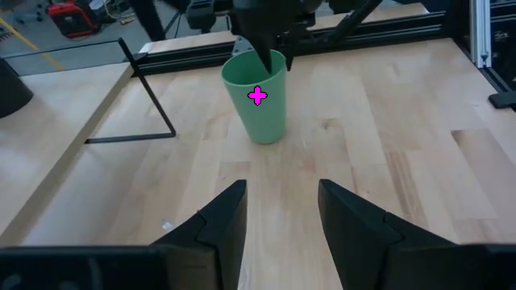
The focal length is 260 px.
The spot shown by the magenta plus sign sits 31.9 centimeters from the camera.
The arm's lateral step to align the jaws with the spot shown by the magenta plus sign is 1.4 centimeters left.
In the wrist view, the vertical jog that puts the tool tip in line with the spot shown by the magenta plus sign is 0.6 centimeters up.
